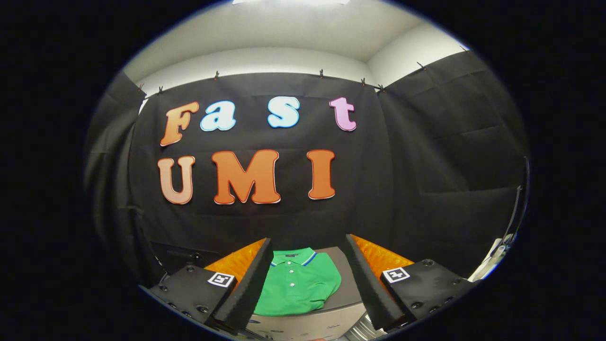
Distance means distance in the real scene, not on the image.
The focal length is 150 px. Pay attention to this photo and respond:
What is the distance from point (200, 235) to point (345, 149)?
3.847ft

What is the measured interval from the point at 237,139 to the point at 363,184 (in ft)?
2.85

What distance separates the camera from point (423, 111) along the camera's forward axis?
757mm

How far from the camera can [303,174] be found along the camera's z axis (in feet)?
2.94

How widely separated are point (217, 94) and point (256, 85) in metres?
0.30

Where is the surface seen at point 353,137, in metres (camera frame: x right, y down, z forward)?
(0.322, -0.279, 0.998)

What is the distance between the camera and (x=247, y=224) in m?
0.80

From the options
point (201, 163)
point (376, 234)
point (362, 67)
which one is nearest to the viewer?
point (201, 163)

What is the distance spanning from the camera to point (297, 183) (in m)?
0.88

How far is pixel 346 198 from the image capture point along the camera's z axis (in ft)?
3.09

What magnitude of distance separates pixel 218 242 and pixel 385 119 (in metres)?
1.63

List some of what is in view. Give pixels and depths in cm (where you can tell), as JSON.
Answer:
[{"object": "washing machine", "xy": [348, 288]}, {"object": "folded green polo shirt", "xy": [297, 284]}, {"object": "thin dark cable", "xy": [518, 191]}, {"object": "black cloth wall", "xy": [265, 218], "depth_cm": 82.8}]

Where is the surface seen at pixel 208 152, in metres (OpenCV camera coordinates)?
(-0.600, -0.140, 0.777)

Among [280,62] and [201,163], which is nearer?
[201,163]

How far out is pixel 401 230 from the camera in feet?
2.98

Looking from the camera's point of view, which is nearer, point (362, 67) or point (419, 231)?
point (419, 231)

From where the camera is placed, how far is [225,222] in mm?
771

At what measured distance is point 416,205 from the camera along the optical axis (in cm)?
83.4
